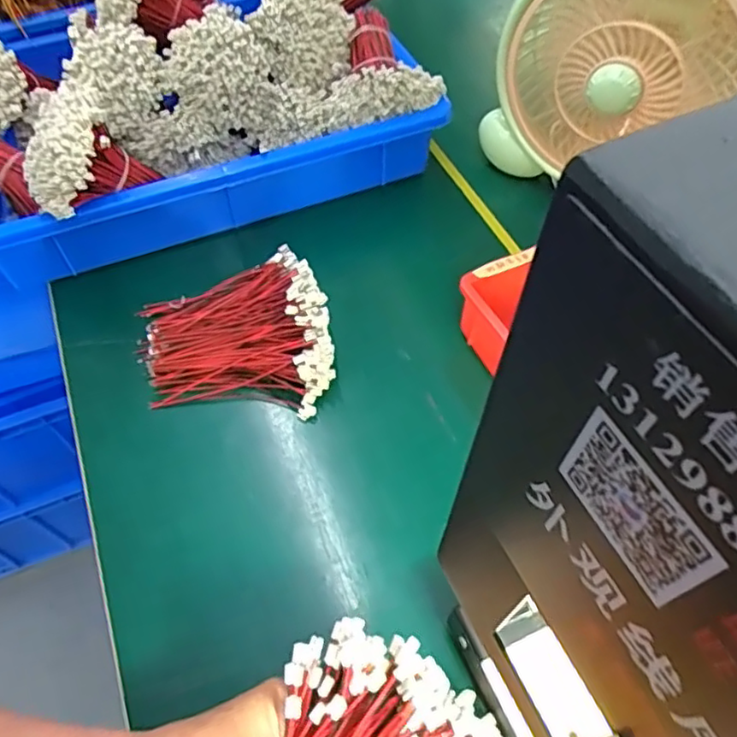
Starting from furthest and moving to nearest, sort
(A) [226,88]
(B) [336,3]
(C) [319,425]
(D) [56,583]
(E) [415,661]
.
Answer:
(D) [56,583]
(B) [336,3]
(A) [226,88]
(C) [319,425]
(E) [415,661]

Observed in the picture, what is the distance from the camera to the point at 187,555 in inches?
16.40

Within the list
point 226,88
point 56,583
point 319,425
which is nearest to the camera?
point 319,425

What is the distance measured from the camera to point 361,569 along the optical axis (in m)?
0.404

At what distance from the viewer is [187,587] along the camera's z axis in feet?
1.320

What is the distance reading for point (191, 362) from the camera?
18.35 inches

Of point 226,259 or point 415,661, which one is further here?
point 226,259

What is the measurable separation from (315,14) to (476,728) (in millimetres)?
572

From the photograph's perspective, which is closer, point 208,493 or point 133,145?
point 208,493

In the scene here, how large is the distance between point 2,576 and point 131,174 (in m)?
0.928

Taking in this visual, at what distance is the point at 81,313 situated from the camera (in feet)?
1.696

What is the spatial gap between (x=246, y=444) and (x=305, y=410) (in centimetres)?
5.0

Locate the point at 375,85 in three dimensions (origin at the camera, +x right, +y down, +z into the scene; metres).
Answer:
(0.005, -0.252, 0.534)

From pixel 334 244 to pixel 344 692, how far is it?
36.9 centimetres

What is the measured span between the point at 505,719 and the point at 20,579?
1050 mm

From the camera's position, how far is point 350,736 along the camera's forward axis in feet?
0.958

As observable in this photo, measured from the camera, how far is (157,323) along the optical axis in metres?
0.485

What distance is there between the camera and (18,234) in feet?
1.481

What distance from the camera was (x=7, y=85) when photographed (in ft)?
1.583

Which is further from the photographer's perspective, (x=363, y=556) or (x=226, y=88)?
(x=226, y=88)

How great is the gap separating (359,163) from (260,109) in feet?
0.335

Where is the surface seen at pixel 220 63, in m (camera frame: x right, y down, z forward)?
(-0.127, -0.260, 0.505)

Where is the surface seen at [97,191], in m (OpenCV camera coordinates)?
(-0.213, -0.139, 0.462)
